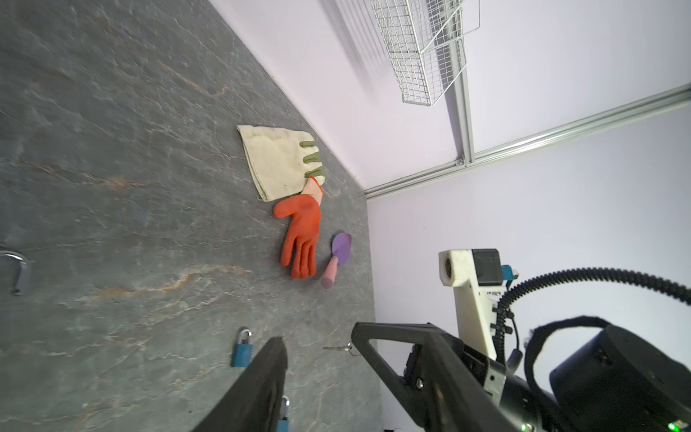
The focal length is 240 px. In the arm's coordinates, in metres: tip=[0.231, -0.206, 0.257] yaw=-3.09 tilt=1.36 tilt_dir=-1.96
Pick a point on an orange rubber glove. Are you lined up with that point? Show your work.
Orange rubber glove: at (301, 206)
Spot straight below the gripper: (51, 378)
Gap right in the picture: about 0.222 m
Gap up in the picture: about 0.289 m
Picture right, in the arm's axes = (cos(yaw), sin(yaw)) = (cos(-3.09), sin(-3.09)) = (-0.999, -0.052)
Picture up, in the arm's axes = (-sin(yaw), cos(yaw)) = (0.052, -0.999)
Move = gap right * picture right + gap up * picture up = 0.222 * (-0.999, -0.052) + 0.289 * (0.052, -0.999) = (-0.207, -0.300) m
Goal = tip + move = (0.231, -0.206) + (-0.207, -0.300) = (0.024, -0.506) m
Distance to move = sqrt((-0.207)^2 + (-0.300)^2) = 0.364 m
Lined up (within 0.02 m)? 0.364 >= 0.02, so no
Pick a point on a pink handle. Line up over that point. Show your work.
Pink handle: at (329, 275)
Spot straight below the gripper: (51, 378)
Gap right in the picture: about 0.323 m
Gap up in the picture: about 0.183 m
Picture right, in the arm's axes = (cos(yaw), sin(yaw)) = (cos(-3.09), sin(-3.09)) = (-0.999, -0.052)
Picture up, in the arm's axes = (-sin(yaw), cos(yaw)) = (0.052, -0.999)
Move = gap right * picture right + gap up * picture up = 0.323 * (-0.999, -0.052) + 0.183 * (0.052, -0.999) = (-0.313, -0.200) m
Goal = tip + move = (0.231, -0.206) + (-0.313, -0.200) = (-0.082, -0.406) m
Distance to move = sqrt((-0.313)^2 + (-0.200)^2) = 0.371 m
Lined up before the move (within 0.02 m)? 0.371 >= 0.02, so no
